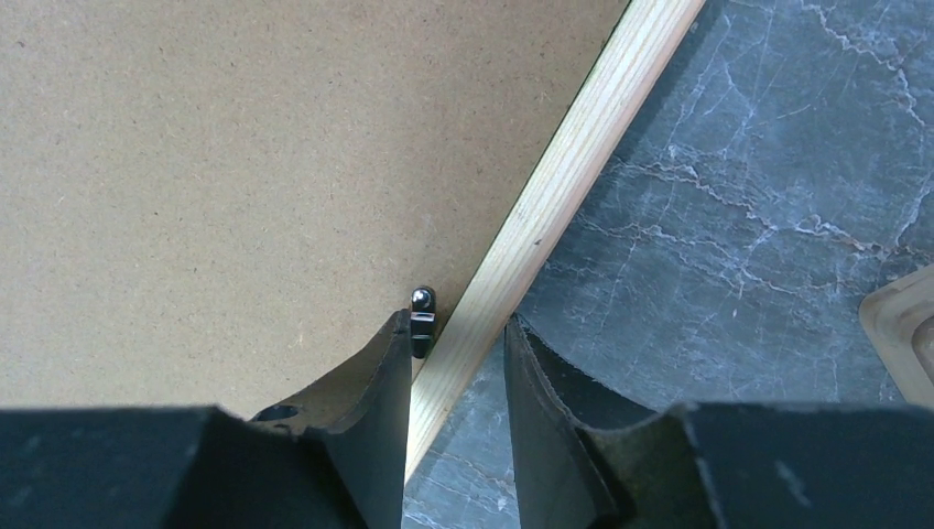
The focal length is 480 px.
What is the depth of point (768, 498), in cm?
3.0
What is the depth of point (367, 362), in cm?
10.0
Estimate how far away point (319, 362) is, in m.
0.164
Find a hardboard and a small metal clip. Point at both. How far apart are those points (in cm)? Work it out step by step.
Hardboard: at (270, 154), depth ~ 14.7 cm
Small metal clip: at (423, 322), depth ~ 14.8 cm
Difference across the image ~ 7.0 cm
Depth difference = 14.8 - 14.7 = 0.1 cm
Total distance = sqrt(difference across the image**2 + depth difference**2) = sqrt(7.0**2 + 0.1**2) = 7.0 cm
